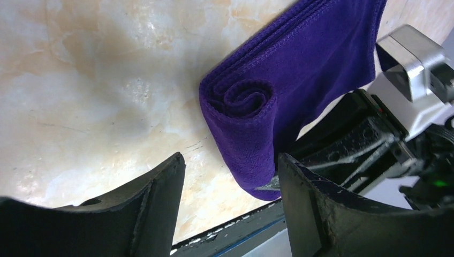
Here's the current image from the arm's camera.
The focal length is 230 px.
**The purple towel at column 303, row 62 on the left side of the tool?**
no

**gripper pushed 24 cm where it points... still short of the purple towel at column 303, row 62?**
no

